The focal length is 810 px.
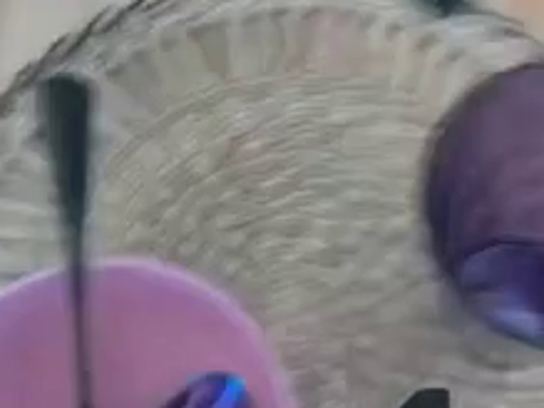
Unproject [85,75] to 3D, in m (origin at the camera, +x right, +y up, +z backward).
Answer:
(-0.090, 0.063, -0.449)

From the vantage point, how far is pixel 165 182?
423 mm

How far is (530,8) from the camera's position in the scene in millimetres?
417

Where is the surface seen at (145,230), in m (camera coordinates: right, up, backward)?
(-0.058, -0.014, -0.418)

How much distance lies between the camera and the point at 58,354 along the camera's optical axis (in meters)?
0.356

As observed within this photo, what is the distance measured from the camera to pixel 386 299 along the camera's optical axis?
0.382 meters

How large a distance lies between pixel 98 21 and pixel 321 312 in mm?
194

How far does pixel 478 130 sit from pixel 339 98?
0.178m

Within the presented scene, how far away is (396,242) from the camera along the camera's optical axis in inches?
15.33

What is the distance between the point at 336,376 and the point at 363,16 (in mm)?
187

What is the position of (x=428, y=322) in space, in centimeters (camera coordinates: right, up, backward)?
(7.4, -5.6, -37.5)

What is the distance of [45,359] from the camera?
357 mm

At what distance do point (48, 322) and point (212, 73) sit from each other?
0.510 feet

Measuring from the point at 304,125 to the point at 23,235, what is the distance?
0.146 m

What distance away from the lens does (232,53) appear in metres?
0.436

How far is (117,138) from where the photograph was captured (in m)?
0.435

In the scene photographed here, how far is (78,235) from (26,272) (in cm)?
10.5

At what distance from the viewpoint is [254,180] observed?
1.356 feet
